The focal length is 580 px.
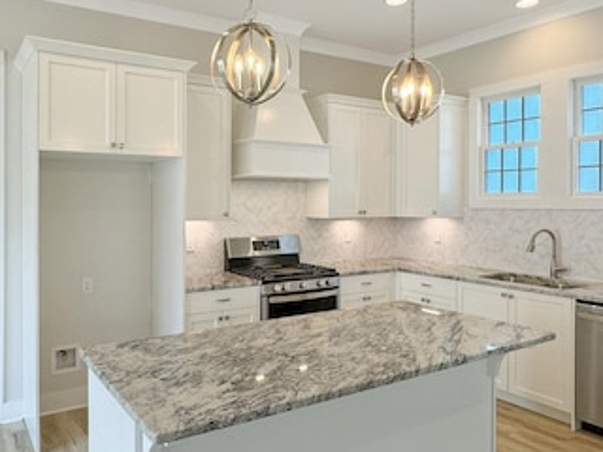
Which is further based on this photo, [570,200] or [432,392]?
[570,200]

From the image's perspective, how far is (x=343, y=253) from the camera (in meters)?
5.62

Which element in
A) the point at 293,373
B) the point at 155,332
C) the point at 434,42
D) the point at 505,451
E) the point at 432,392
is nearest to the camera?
the point at 293,373

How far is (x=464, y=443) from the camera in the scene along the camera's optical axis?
2718 mm

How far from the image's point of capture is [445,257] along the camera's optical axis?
5.46 metres

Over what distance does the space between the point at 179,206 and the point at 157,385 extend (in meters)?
2.34

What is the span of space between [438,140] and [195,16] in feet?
7.56

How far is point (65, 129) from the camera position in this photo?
11.6ft

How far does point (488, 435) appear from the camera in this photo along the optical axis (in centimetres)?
286

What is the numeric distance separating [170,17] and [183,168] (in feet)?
4.32

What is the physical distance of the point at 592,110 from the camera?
4.52 metres

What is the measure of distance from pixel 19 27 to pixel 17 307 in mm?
1878

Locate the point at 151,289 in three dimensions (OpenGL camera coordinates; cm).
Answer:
(-119, -51, -453)

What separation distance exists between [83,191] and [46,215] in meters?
0.32

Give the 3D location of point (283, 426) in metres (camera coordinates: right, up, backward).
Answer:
(-0.07, -0.73, -2.04)

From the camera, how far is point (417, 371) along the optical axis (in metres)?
2.00

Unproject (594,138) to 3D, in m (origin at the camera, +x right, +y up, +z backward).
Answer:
(2.17, 0.63, -4.46)

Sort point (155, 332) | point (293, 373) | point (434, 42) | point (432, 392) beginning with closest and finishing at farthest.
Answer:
point (293, 373), point (432, 392), point (155, 332), point (434, 42)

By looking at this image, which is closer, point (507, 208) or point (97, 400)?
point (97, 400)

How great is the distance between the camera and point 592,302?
12.2ft

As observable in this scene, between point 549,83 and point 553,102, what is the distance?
154 millimetres

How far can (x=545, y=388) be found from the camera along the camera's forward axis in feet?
13.3
